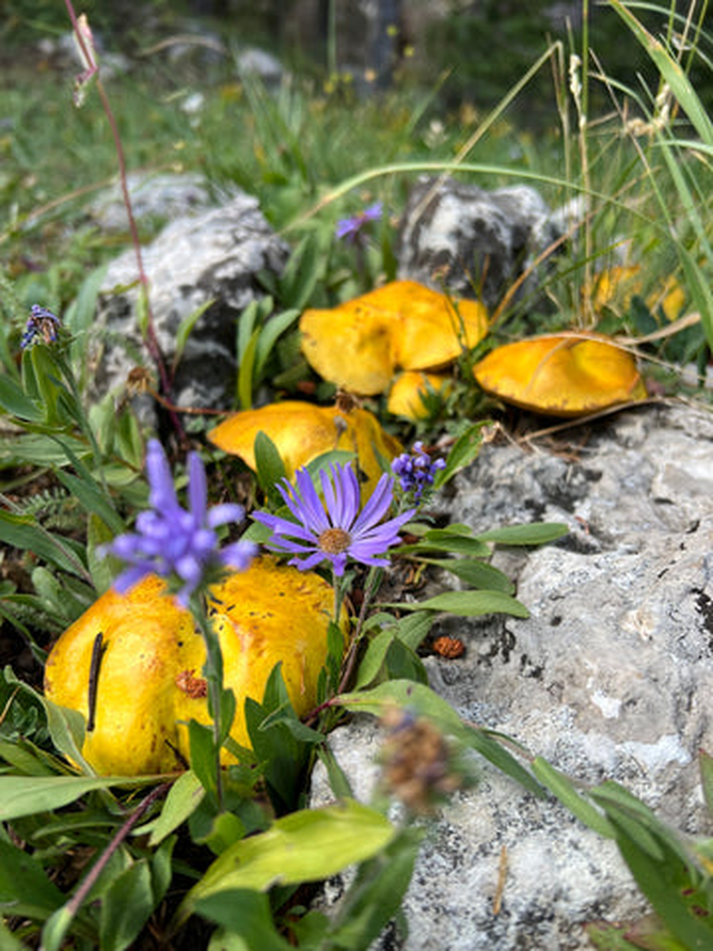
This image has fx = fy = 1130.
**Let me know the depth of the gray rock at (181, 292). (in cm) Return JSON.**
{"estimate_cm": 49.7}

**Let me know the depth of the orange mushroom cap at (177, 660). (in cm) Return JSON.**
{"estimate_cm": 31.7}

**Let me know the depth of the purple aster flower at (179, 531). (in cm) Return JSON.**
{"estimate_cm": 22.0}

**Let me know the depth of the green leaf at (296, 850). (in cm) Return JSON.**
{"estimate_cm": 25.3}

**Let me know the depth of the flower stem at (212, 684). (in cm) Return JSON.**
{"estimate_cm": 26.3}

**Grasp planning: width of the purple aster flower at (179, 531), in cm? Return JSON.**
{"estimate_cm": 2.9}

